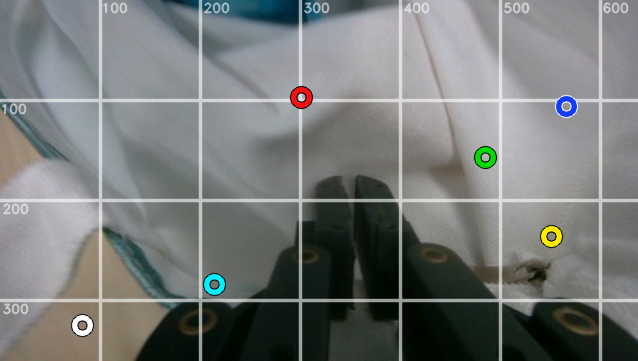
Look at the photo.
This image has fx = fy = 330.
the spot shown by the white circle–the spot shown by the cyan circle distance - 5.4 centimetres
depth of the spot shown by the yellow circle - 10.1 centimetres
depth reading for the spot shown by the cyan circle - 12.1 centimetres
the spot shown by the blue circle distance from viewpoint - 11.4 centimetres
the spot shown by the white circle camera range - 12.4 centimetres
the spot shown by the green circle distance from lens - 10.3 centimetres
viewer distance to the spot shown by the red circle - 11.5 centimetres
